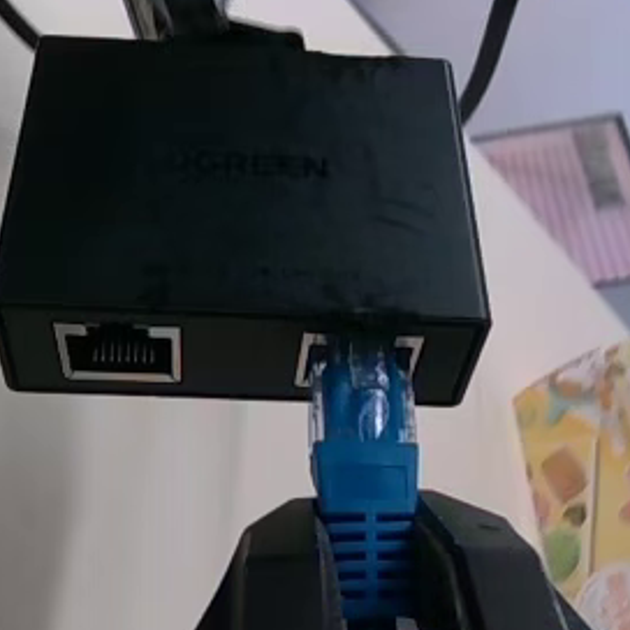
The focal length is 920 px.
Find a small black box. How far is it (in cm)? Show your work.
Location: (225, 204)
Edge pixels: (6, 212), (473, 228)
Size in pixels = √((473 - 6)² + (228 - 212)²) = 467 px
Actual size ≈ 6.1 cm
Depth = focal length · actual size / size in pixels = 920 · 6.1 / 467 = 12.0 cm
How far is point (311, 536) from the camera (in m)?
0.086
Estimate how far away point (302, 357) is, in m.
0.120
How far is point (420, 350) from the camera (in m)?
0.119
